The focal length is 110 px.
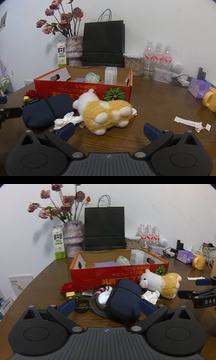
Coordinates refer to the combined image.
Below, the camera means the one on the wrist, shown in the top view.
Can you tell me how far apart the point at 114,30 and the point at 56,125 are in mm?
553

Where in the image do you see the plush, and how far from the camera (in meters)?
(106,112), 0.188 meters

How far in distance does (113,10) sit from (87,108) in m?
0.70

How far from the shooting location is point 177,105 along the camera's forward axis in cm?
31.1

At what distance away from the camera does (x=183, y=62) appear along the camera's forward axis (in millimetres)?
583

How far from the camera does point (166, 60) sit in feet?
1.88

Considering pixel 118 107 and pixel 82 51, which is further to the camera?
pixel 82 51

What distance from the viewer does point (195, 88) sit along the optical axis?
0.38m

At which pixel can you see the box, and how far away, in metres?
[82,91], 0.281 metres

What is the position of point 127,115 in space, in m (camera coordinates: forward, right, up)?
(0.198, 0.037, -0.053)

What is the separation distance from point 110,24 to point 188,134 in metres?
0.63

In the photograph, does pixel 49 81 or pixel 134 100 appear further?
pixel 134 100

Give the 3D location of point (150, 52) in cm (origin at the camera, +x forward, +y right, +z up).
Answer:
(59.3, 25.9, 22.4)

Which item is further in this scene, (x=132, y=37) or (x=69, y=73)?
(x=132, y=37)

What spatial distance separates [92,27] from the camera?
0.58 metres

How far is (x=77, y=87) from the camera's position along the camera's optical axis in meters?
0.28

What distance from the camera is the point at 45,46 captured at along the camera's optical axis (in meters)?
0.83

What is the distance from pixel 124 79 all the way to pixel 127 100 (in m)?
0.23

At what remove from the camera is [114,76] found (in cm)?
36.3
